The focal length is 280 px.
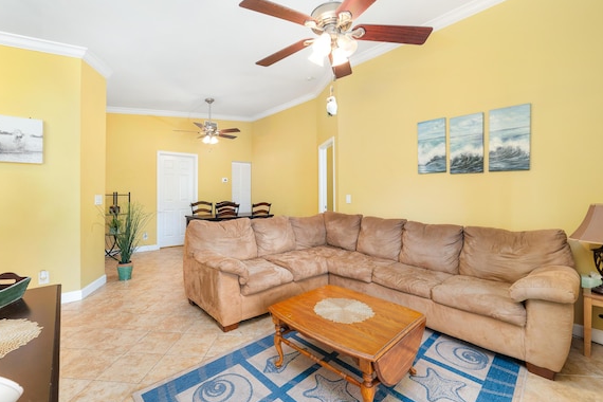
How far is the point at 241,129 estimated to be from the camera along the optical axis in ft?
22.1

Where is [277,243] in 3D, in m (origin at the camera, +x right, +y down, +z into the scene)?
(-0.31, 0.54, 3.49)

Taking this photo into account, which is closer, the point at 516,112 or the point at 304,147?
the point at 516,112

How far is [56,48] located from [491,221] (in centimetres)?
510

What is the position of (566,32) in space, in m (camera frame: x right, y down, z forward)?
(2.24, -1.43, 2.38)

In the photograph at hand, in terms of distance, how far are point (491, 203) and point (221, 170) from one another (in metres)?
5.41

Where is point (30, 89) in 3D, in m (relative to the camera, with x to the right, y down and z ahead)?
(-2.99, -1.23, 2.87)

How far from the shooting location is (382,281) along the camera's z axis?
8.97 ft

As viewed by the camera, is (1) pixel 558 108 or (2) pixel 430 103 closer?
(1) pixel 558 108

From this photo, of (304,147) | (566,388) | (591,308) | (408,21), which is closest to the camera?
(566,388)

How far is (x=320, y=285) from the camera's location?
3.19 metres

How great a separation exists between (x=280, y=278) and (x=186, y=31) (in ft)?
9.44

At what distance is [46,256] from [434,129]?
4.64 metres

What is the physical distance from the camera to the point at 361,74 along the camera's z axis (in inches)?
151

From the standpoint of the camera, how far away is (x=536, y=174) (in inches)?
102

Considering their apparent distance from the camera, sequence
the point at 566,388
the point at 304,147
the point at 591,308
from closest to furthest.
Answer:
the point at 566,388, the point at 591,308, the point at 304,147

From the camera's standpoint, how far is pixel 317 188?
16.5 ft

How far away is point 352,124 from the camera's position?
402 cm

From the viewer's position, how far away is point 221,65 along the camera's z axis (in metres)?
3.82

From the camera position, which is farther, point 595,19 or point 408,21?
point 408,21

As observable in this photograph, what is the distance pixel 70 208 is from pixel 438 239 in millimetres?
4138

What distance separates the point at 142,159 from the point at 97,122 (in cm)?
222

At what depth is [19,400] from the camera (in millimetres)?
669
